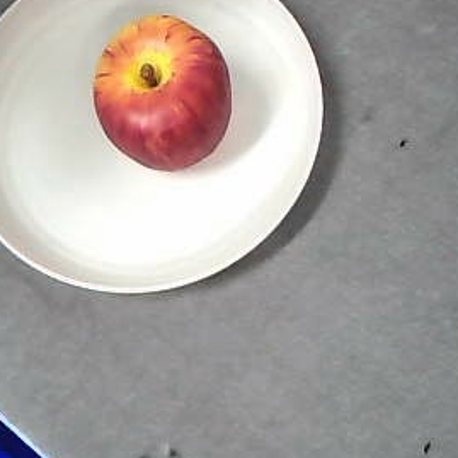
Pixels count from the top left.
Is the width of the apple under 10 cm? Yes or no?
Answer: yes
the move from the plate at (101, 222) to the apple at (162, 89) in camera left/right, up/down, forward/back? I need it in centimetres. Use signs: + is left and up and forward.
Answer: -3.5, 5.8, -5.0
